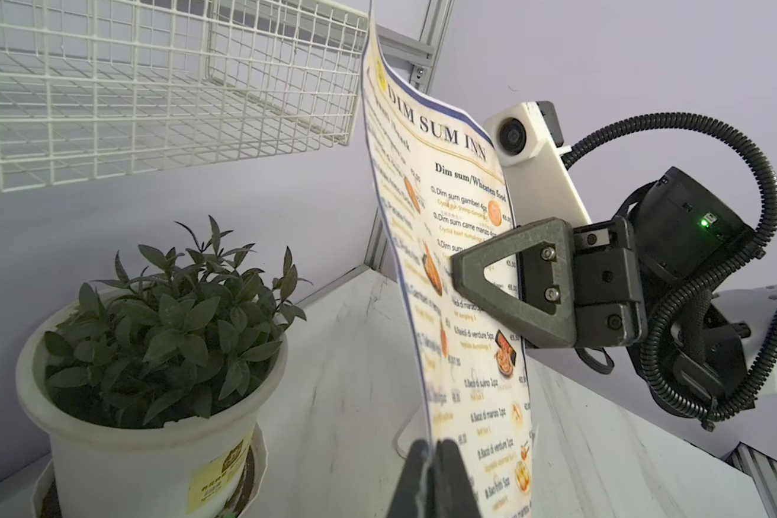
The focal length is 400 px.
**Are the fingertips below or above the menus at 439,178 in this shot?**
Below.

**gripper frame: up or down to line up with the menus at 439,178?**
up

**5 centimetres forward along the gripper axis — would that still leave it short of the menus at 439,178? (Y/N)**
Y.

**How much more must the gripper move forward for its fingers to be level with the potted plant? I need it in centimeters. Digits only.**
13.6

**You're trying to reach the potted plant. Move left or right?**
left

